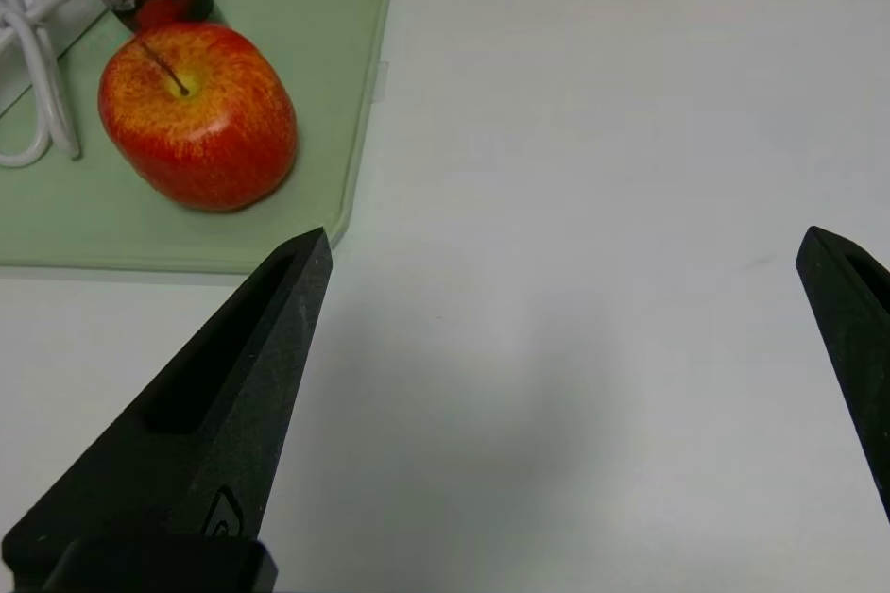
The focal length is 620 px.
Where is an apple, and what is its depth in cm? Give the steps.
Location: (196, 108)
Opposite edges: (134, 169), (267, 62)
Apparent size = √((267 − 134)² + (169 − 62)²) = 171 px
Actual size ≈ 7.1 cm
Distance from the camera = focal length × actual size ÷ apparent size = 620 × 7.1 ÷ 171 = 25.7 cm
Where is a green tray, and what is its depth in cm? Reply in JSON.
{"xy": [61, 211], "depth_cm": 30.5}
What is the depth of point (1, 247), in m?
0.297
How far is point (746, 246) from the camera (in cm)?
29.6
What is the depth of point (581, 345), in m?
0.276
